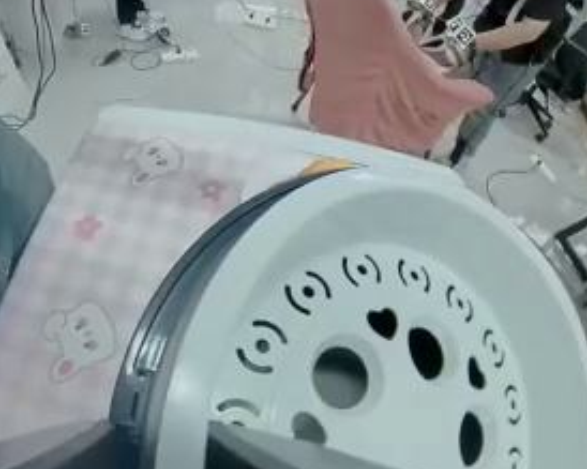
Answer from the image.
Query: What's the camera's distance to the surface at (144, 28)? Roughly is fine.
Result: around 195cm
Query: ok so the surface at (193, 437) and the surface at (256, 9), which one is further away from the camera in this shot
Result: the surface at (256, 9)
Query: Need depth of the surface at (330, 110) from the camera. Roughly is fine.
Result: around 129cm
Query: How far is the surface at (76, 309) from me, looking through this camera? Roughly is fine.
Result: around 30cm
